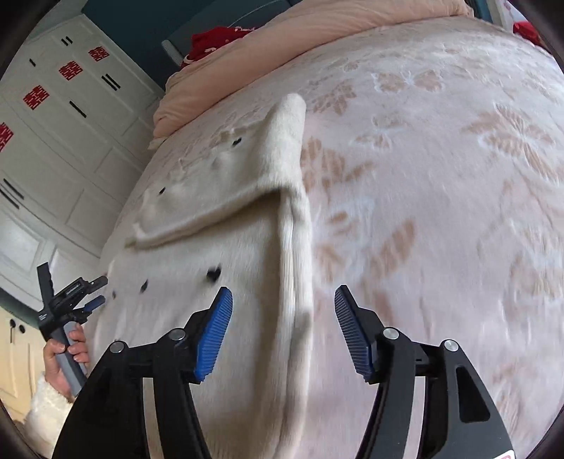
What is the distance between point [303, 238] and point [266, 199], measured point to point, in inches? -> 2.8 inches
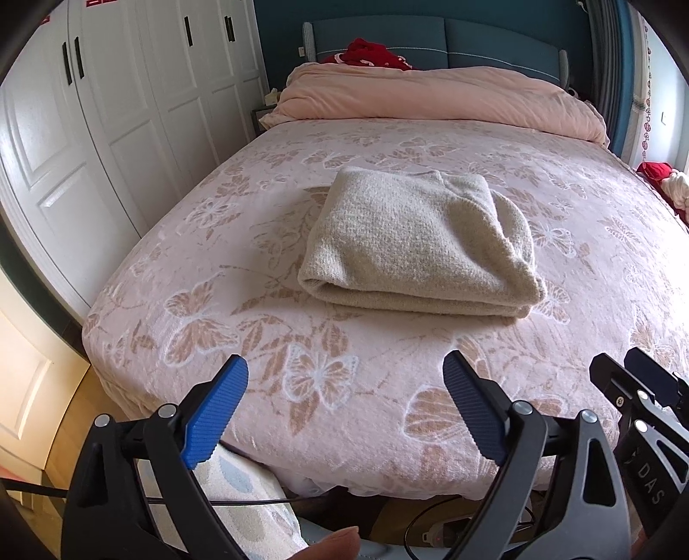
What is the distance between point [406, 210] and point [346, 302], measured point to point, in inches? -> 4.6 inches
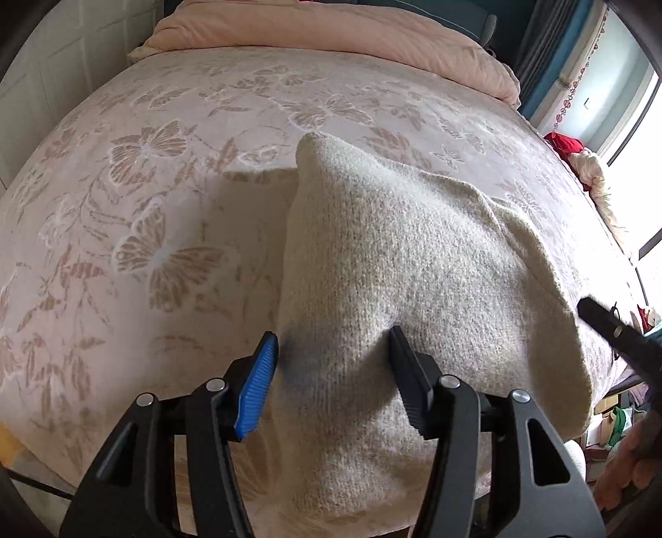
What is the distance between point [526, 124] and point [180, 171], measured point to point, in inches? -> 54.3 inches
